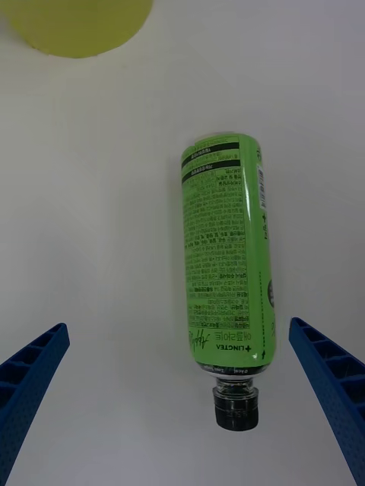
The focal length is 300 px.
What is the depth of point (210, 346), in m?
0.194
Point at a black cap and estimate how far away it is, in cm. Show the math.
Location: (236, 405)
Endpoints: (215, 410), (258, 410)
Apparent size = 258 − 215 = 43 px
True size ≈ 2.9 cm
Distance from the camera = focal length × true size ÷ apparent size = 300 × 2.9 ÷ 43 = 20.2 cm
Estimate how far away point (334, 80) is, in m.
0.277
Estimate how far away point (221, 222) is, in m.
0.202
